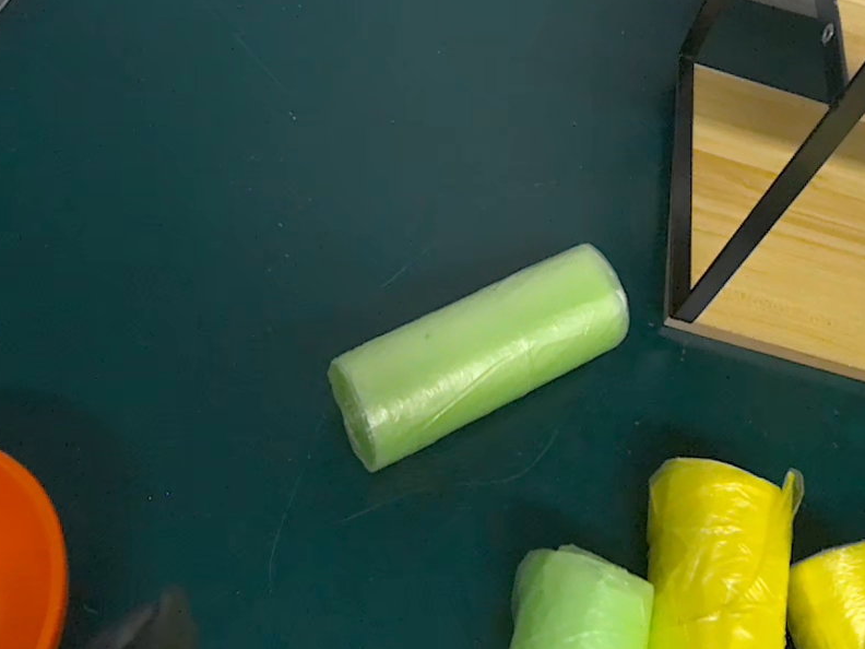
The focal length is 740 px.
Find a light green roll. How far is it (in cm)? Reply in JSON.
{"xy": [538, 323], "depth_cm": 33.5}
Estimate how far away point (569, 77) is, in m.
0.494
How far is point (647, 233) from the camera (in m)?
0.433
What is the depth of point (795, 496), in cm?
31.3
